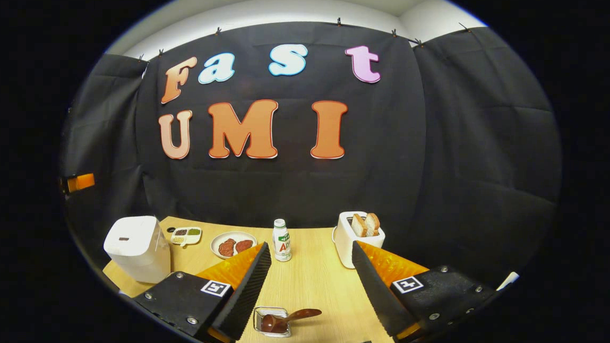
[INFO] the wooden table at <311, 283> camera depth (inches): 16.1
[INFO] distance camera to pixel <280, 91> (inches): 27.1
[INFO] the toaster at <350, 236> range from camera (inches): 17.8
[INFO] how much farther pixel <280, 125> is than the bottle at <282, 240> (inches): 8.9
[INFO] farther item, pixel <198, 92> vs pixel <199, 193>: pixel <199, 193>
[INFO] pixel <230, 156>/pixel <306, 242> closer to camera: pixel <306, 242>
[INFO] distance camera to pixel <234, 77> (inches): 26.2
